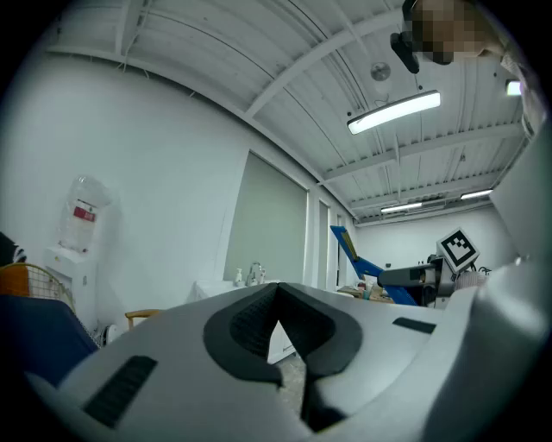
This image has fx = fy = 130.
What's the z-distance of the spot at pixel 305,255 from the camera? In meters, please. Leave out the unit. Answer: 2.19
So how far away from us is the spot at pixel 289,195 in this picture? In meters, please. Leave out the unit. Answer: 2.15
Work out how far the spot at pixel 326,220 is from the camera's viewpoint. In meters, please. Leave out the unit. Answer: 2.90
Please tell me the depth of the spot at pixel 317,232 as seen from the camera. In meters, please. Leave out the unit. Answer: 2.33
Can you estimate how far the spot at pixel 305,255 is from the spot at pixel 255,280? In meters, please. Leave out the unit. Answer: 1.16
Need depth of the spot at pixel 319,140 from the camera. In meters, please. Leave out the unit. Answer: 1.76
What's the camera depth reading for the spot at pixel 255,280? In meters, please. Leave out the unit. Answer: 1.28
